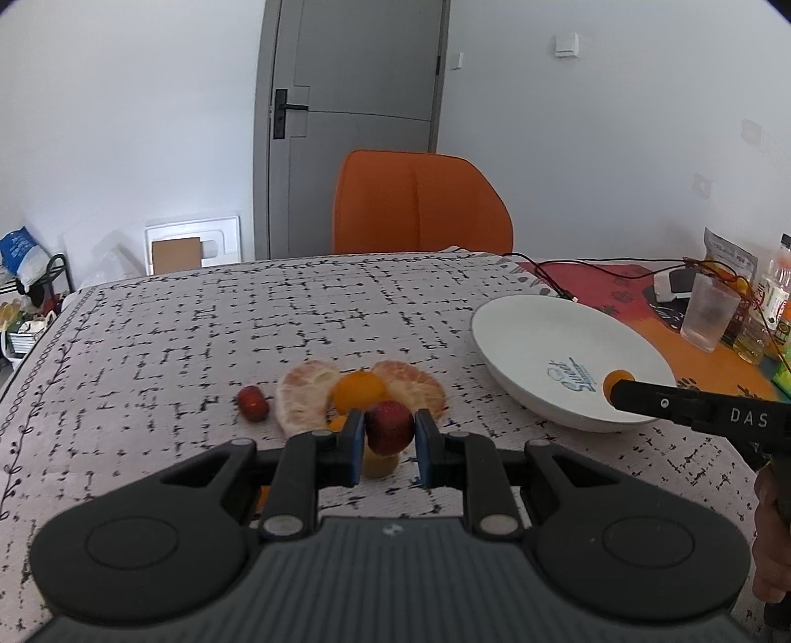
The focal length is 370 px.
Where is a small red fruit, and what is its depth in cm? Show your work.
Pixel: (388, 432)
Edge pixels: (386, 401), (394, 455)
Span in the image = sqrt((394 - 386)^2 + (455 - 401)^2) = 55 px
True span: about 2.2 cm
Distance from the camera = focal length * true span / span in the image = 370 * 2.2 / 55 = 14.8 cm
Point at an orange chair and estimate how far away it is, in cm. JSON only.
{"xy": [420, 203], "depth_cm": 85.6}
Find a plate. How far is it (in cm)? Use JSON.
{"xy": [519, 341], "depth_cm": 34.9}
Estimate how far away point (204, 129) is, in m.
1.281
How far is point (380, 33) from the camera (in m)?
1.311
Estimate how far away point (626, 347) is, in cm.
33.4
